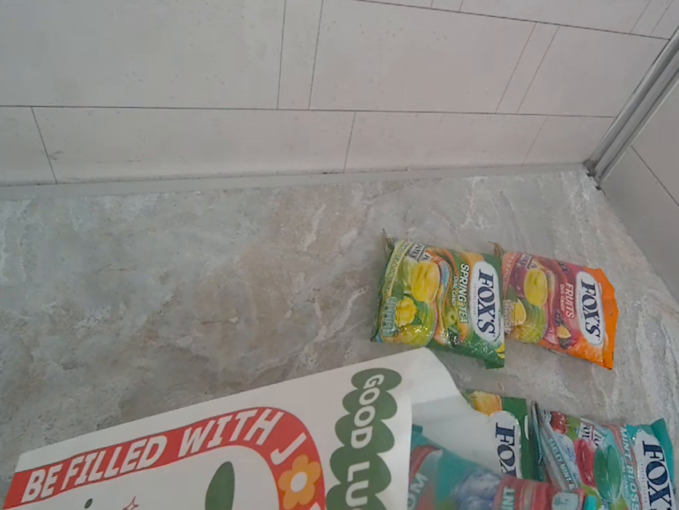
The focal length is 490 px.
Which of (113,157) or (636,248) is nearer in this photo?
(113,157)

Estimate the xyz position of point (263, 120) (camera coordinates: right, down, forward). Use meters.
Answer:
(-0.083, -0.141, 0.598)

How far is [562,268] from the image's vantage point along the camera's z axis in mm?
588

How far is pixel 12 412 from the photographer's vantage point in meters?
0.416

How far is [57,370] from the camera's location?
44.2 centimetres

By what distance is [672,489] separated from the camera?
17.33 inches

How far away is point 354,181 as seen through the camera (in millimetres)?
654

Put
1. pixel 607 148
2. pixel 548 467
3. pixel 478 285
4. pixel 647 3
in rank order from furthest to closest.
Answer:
pixel 607 148 → pixel 647 3 → pixel 478 285 → pixel 548 467

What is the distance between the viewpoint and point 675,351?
579 mm

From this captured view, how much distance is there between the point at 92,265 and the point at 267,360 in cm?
19.1

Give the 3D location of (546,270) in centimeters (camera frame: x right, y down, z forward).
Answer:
(26.3, 2.0, 58.7)

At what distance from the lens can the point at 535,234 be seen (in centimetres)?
66.1

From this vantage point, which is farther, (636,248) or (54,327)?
(636,248)

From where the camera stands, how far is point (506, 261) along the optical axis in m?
0.592

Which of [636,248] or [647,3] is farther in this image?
[636,248]

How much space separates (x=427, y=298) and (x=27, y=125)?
0.428 m

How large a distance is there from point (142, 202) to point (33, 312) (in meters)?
0.151

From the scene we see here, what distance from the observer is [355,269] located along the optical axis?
22.20 inches

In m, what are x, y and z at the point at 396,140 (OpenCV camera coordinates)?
(0.082, -0.140, 0.670)

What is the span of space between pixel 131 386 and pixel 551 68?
2.007ft

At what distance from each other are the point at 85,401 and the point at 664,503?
0.552 m

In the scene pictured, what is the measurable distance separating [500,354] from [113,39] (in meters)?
0.476

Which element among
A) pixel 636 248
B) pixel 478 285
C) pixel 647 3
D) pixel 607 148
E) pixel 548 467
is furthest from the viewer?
pixel 607 148
